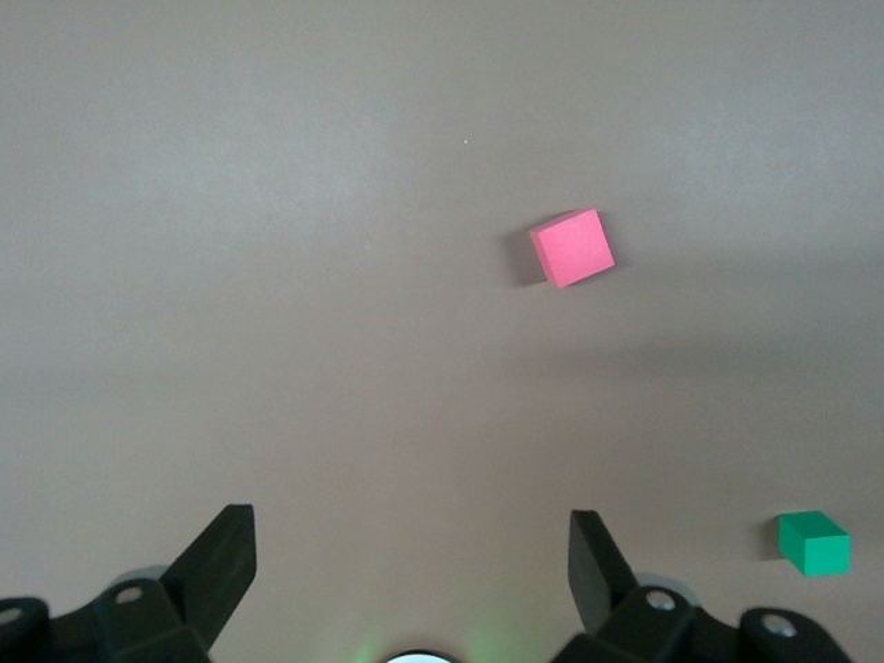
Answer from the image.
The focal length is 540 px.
Along where the gripper points, the separation between its tips and the pink cube near (572, 247) is 36.7 cm.
For the arm to point straight at the pink cube near (572, 247), its up/down shift in the gripper's own frame is 11.7 cm up.
The TCP must translate sideways to align with the pink cube near (572, 247), by 13.2 cm right.
